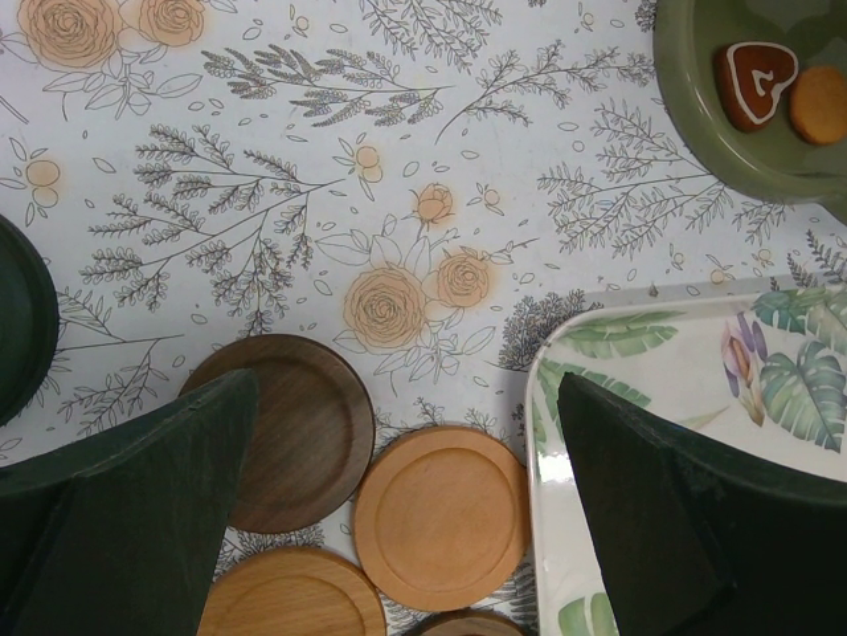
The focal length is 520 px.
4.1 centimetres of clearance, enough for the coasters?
No

